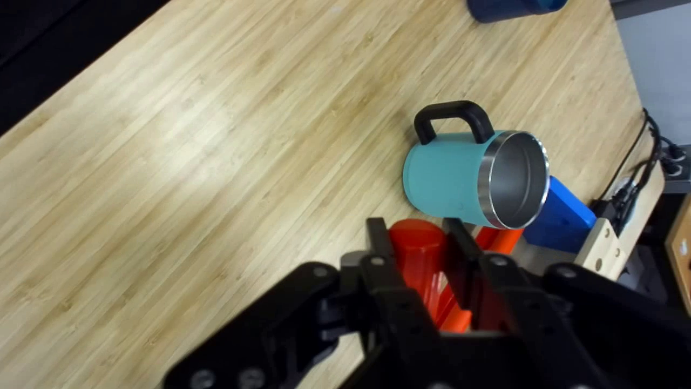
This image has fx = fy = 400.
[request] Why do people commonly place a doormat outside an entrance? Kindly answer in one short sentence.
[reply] A doormat allows people to wipe dirt and moisture from their shoes before entering.
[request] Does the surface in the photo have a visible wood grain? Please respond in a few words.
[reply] Yes, it does.
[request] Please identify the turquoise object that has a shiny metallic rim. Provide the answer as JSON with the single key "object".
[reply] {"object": "mug"}
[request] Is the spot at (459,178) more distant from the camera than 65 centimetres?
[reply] no
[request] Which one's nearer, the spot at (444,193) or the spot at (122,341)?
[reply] spot at (122,341)
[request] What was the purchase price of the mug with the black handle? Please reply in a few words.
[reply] The photo cannot show that.
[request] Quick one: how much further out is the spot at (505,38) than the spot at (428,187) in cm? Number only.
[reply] 8.8
